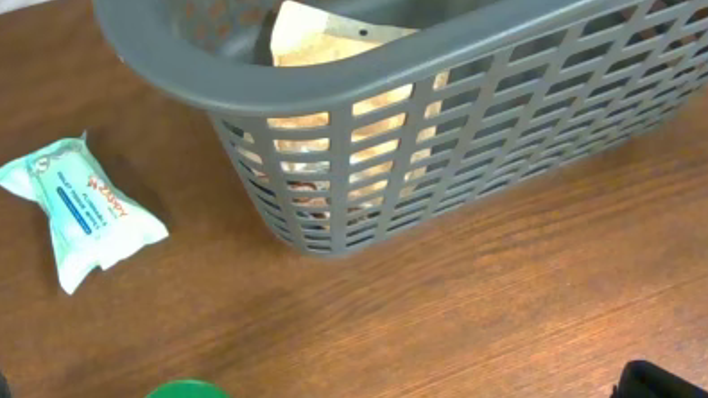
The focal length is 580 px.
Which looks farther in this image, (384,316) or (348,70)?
(384,316)

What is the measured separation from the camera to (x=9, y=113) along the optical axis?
51.8 centimetres

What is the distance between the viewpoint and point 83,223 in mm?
433

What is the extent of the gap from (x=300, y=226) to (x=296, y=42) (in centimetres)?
20.0

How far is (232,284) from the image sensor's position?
446 millimetres

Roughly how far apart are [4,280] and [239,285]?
0.186m

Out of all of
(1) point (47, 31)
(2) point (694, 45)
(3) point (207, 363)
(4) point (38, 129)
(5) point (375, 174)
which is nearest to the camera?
(5) point (375, 174)

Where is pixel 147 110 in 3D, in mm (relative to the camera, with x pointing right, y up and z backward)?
(-188, 81, -521)

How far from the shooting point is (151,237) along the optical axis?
0.446 m

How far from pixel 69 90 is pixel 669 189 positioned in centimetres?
53.7

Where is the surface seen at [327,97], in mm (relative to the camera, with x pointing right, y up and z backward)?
(-9, 32, -185)

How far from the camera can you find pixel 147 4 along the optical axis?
20.3 centimetres

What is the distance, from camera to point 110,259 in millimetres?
433

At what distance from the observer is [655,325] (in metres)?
0.436

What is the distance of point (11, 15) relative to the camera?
57.5 centimetres

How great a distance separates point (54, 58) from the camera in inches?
21.62

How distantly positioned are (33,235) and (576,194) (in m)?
0.446

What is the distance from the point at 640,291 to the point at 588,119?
0.153 m

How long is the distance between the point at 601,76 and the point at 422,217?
17.3 centimetres

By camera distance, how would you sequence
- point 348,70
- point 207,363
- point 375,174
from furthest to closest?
point 207,363
point 375,174
point 348,70

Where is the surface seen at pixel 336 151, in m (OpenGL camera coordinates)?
(-0.008, 0.020, -0.251)

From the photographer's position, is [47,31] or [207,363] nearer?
[207,363]

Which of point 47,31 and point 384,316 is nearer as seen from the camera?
point 384,316
